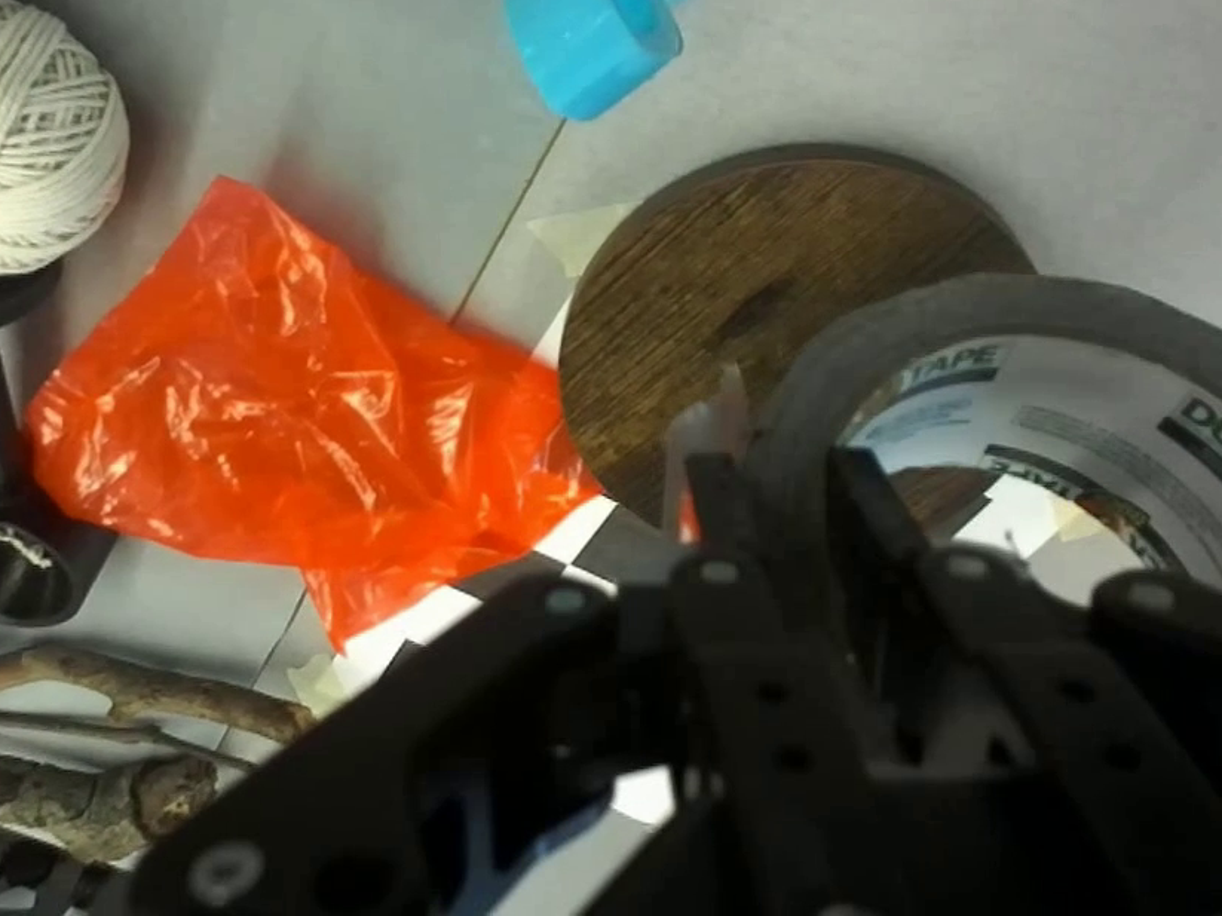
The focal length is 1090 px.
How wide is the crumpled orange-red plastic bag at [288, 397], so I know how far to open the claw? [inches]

It's about 7.1 in across.

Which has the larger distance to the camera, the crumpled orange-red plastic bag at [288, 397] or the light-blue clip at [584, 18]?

That would be the crumpled orange-red plastic bag.

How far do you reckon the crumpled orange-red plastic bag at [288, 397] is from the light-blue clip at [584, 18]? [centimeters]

Around 21.6 cm.

